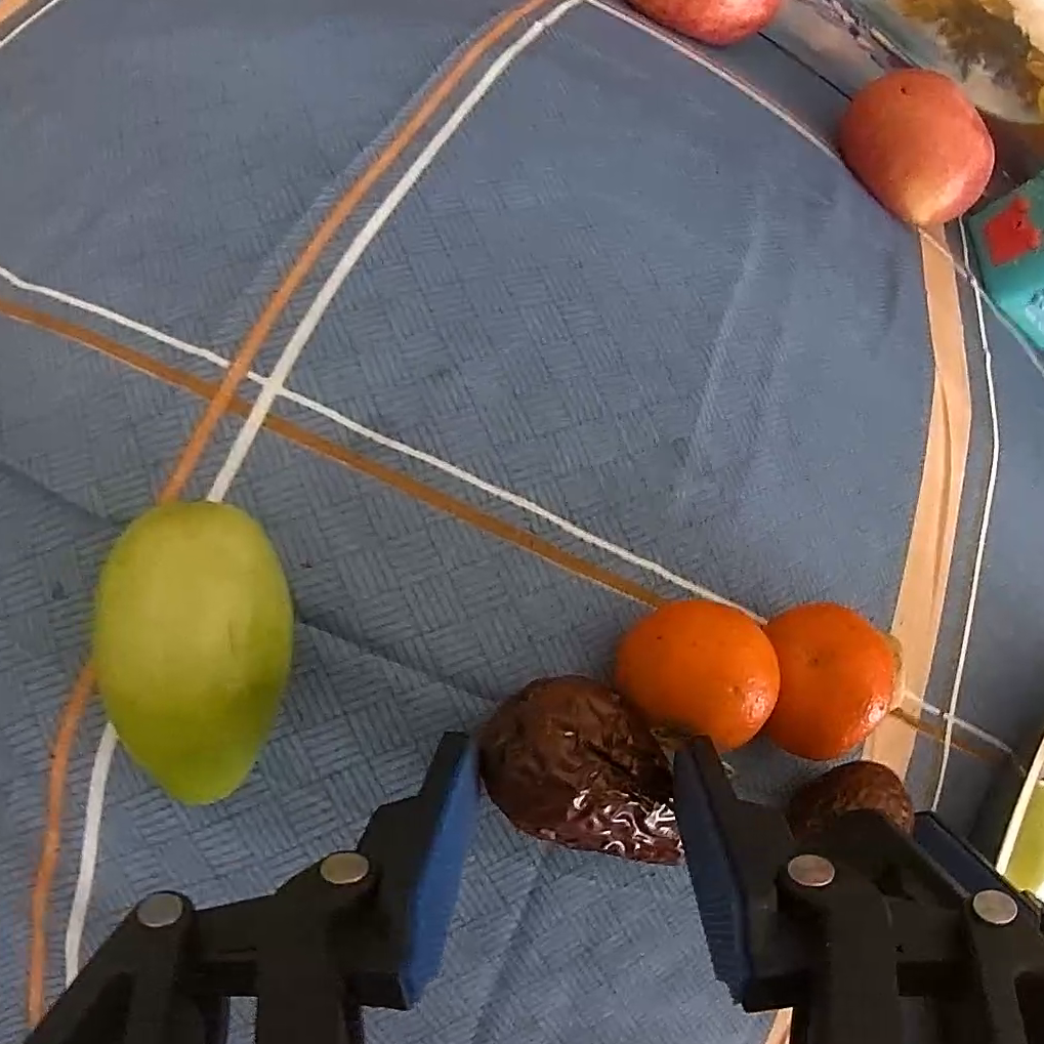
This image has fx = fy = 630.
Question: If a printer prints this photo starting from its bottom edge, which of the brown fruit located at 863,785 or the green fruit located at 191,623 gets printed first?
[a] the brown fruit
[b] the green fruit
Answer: [a]

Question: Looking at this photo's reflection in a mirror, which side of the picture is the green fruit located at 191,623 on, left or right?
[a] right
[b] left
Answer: [a]

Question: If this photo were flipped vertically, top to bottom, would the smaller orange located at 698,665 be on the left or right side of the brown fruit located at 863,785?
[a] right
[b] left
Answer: [b]

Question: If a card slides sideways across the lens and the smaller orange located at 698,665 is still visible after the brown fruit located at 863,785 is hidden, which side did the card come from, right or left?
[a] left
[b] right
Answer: [b]

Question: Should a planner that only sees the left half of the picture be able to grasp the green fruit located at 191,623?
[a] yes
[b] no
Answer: [a]

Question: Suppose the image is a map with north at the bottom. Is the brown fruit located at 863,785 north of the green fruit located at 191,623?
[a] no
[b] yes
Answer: [b]

